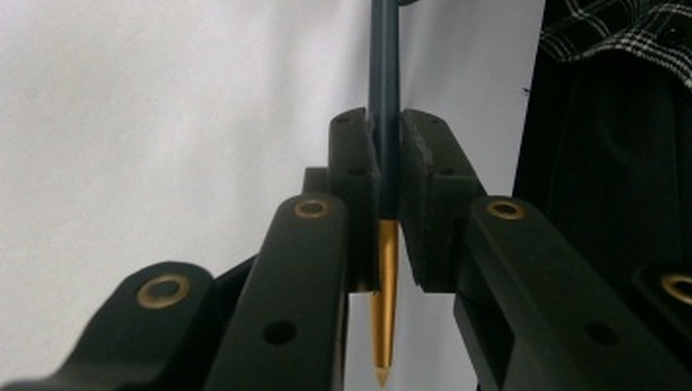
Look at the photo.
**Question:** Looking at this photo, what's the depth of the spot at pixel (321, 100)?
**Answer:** Roughly 161 mm

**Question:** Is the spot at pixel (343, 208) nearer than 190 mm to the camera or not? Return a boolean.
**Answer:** True

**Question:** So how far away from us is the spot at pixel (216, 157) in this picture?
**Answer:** Roughly 153 mm

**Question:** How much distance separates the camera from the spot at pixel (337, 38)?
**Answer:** Roughly 167 mm

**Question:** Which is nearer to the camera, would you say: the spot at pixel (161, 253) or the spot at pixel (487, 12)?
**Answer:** The spot at pixel (161, 253)

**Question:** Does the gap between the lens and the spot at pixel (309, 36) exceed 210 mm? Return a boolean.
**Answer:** False

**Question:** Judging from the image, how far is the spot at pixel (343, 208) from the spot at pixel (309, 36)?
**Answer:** Roughly 107 mm

